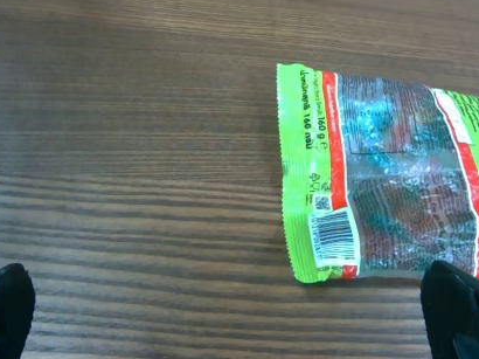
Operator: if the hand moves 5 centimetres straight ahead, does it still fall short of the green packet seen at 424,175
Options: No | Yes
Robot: Yes
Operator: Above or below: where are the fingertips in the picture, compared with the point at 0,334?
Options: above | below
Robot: above
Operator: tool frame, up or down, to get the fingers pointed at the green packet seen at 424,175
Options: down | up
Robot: down
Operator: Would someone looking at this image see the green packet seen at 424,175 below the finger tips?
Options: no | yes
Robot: no
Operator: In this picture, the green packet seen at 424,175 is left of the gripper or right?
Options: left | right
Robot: right
